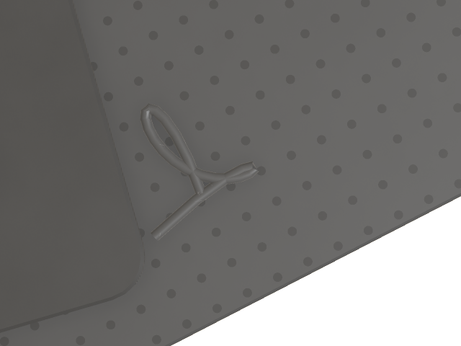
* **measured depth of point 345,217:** 661 mm
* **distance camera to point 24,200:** 651 mm
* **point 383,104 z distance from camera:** 661 mm
